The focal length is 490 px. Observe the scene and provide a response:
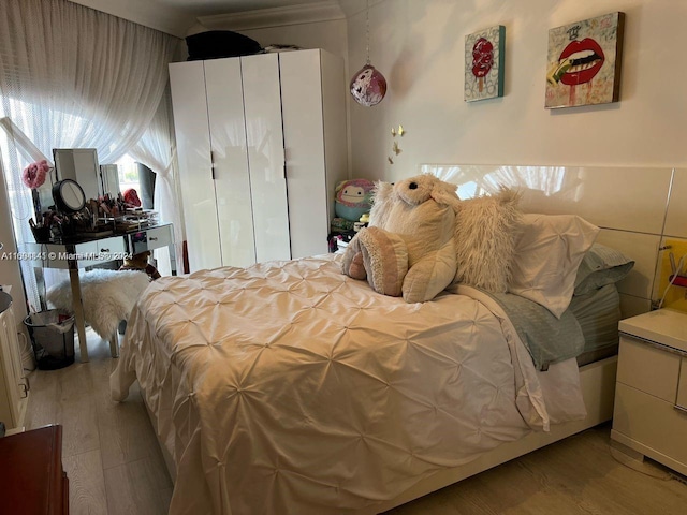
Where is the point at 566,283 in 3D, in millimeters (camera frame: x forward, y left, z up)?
(2021, -925, -109)

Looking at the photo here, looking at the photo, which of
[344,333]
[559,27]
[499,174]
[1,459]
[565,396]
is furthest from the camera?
[499,174]

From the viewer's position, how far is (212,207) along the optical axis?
4156 mm

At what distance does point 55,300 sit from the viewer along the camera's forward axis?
3.23m

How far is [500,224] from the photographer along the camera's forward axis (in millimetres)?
2059

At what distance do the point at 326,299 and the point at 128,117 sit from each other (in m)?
2.78

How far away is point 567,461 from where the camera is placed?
6.63 feet

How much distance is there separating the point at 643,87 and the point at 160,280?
2.40 metres

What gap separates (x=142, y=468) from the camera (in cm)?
208

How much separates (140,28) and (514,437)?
13.0 feet

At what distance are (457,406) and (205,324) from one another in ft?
3.12

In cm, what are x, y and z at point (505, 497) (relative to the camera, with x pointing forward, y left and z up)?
(183, -61, -90)

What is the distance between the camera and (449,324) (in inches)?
69.1

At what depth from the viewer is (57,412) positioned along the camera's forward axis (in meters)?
2.54

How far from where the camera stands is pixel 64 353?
10.2 ft

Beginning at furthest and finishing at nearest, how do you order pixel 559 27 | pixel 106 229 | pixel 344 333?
pixel 106 229 > pixel 559 27 > pixel 344 333

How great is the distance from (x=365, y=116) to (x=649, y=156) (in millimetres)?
2298

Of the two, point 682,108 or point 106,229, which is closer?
point 682,108

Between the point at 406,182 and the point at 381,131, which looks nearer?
the point at 406,182

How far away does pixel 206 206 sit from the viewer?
13.7ft

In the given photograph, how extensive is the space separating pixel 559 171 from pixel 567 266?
0.66 metres

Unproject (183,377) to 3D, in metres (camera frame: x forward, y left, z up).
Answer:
(1.52, 0.50, -0.37)

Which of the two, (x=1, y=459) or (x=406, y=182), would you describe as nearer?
(x=1, y=459)
